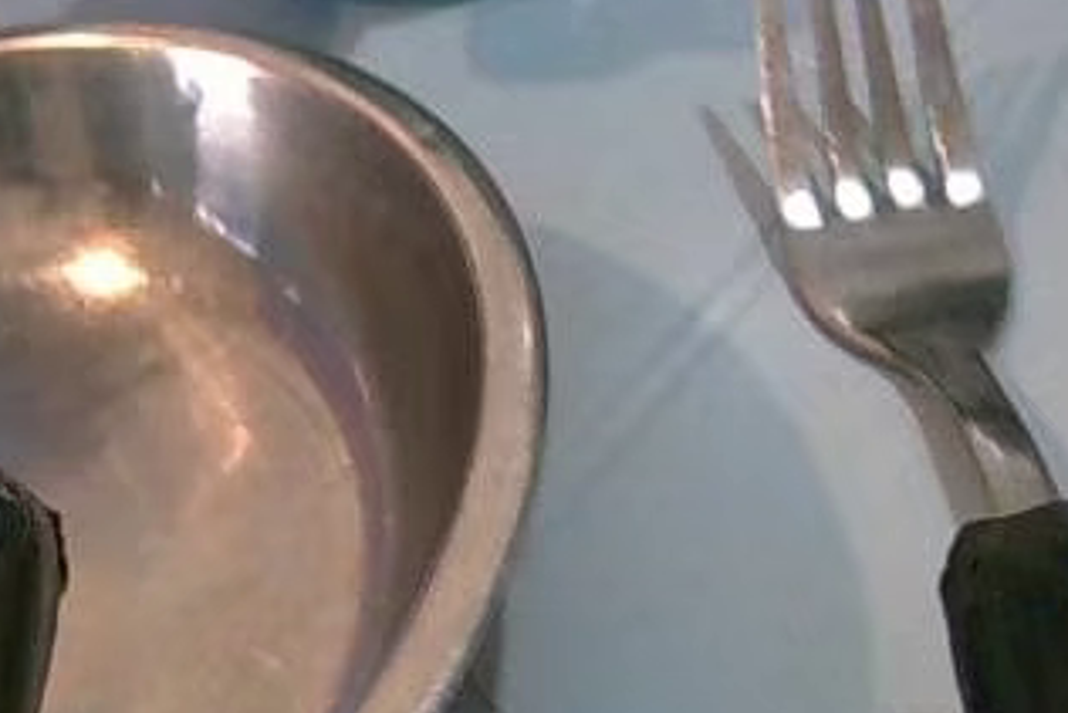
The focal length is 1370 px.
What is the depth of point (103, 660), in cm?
14.2
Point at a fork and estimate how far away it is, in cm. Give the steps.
Location: (890, 255)
Endpoints: (775, 228), (981, 173)
Apparent size = sqrt((981 - 775)**2 + (228 - 173)**2) = 213 px
Physical size ~ 2.4 cm
Depth = focal length * physical size / apparent size = 1370 * 2.4 / 213 = 15.4 cm
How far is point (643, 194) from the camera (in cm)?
17.4
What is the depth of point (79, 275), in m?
0.182
